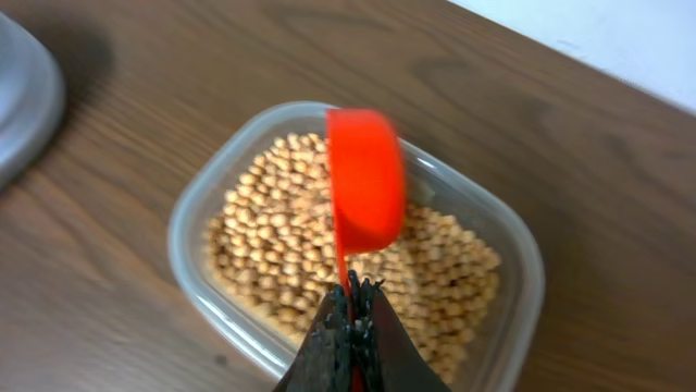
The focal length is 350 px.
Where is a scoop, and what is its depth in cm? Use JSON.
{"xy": [365, 163], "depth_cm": 12.6}
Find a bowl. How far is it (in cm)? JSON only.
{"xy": [440, 188], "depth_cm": 18.1}
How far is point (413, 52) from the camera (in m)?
0.307
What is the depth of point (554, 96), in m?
0.305
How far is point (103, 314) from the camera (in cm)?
20.3
